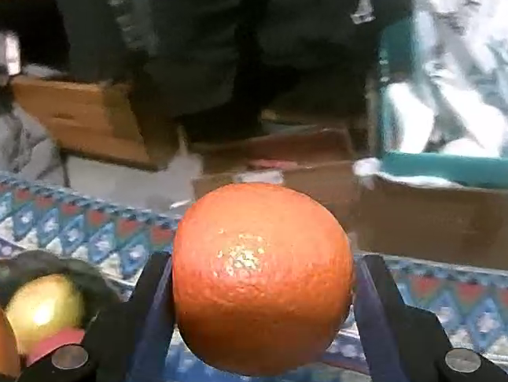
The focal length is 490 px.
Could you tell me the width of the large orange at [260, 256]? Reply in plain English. About 3.9 cm across.
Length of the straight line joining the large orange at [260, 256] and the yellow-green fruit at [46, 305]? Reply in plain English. The distance is about 30.7 cm.
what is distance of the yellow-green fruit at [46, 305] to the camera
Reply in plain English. It's 33.4 cm away.
